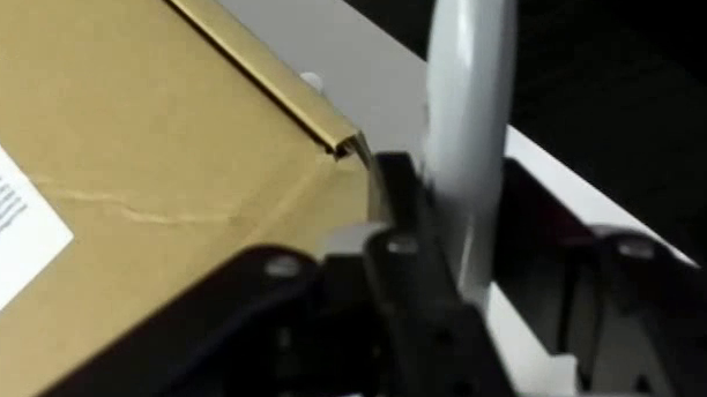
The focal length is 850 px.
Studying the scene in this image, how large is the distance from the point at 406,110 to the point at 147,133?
0.379ft

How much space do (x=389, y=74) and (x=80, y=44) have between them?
12.6cm

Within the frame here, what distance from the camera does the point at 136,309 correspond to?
250 millimetres

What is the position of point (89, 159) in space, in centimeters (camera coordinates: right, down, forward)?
(-8.4, -1.2, 26.5)

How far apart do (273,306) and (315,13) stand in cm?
26.2

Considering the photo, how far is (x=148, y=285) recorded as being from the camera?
251 mm

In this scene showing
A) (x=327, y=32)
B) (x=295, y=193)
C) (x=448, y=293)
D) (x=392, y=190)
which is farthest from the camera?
(x=327, y=32)

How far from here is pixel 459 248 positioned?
0.156 metres

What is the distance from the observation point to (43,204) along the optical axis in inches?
10.39

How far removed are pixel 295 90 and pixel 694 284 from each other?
6.08 inches

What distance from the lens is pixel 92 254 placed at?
0.257 m

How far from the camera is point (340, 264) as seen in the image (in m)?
0.132

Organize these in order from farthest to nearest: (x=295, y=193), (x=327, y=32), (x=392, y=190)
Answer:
(x=327, y=32)
(x=295, y=193)
(x=392, y=190)

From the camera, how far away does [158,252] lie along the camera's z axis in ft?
0.831

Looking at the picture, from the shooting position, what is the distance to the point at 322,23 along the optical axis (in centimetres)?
35.6

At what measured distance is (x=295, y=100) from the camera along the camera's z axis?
254mm

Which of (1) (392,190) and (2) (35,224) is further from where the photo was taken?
(2) (35,224)

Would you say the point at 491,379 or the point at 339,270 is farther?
the point at 339,270

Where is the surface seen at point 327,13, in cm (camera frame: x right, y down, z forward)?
(-1.1, -7.9, 35.7)

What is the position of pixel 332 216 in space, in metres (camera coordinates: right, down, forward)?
(-0.007, 0.005, 0.267)

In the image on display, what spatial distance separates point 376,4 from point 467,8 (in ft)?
3.018

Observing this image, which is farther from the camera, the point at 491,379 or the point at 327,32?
the point at 327,32

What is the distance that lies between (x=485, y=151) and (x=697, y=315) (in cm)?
5.0
